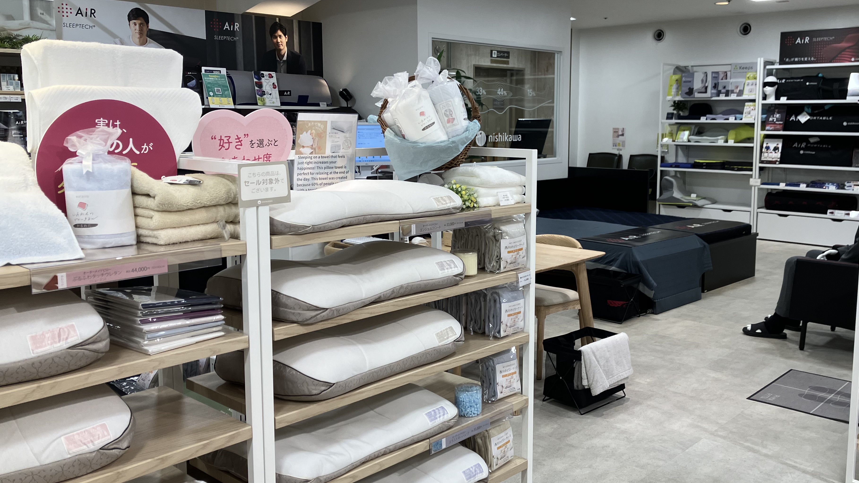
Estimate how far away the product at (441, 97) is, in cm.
227.0
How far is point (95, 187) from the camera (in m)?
1.437
